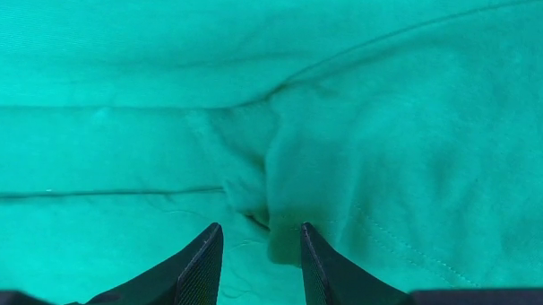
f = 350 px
Give me the side offset to the green cloth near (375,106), measured from the fingertips. I'd say 1.8 inches to the right.
Distance from the jaw tips to the green cloth along the approach axis? About 1.2 inches, forward only.
